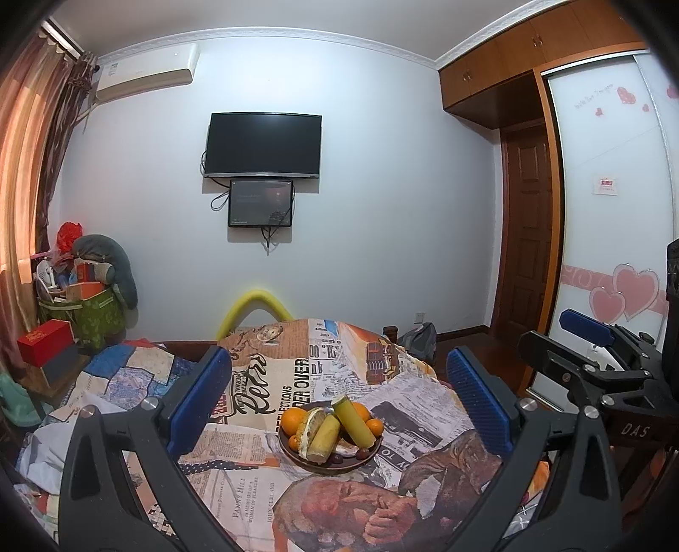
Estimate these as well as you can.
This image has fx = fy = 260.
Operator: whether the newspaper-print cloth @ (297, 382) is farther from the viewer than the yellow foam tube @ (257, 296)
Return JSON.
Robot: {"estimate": false}
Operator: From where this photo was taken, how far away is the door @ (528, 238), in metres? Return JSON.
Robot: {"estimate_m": 1.794}
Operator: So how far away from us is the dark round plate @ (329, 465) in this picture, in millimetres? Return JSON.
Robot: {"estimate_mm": 351}
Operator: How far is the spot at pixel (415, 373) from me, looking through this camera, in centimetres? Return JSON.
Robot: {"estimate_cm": 70.1}
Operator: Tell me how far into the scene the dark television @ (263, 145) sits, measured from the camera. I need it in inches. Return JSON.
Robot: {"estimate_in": 56.0}
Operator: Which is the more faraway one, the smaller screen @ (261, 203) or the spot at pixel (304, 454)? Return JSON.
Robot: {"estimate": "smaller screen @ (261, 203)"}
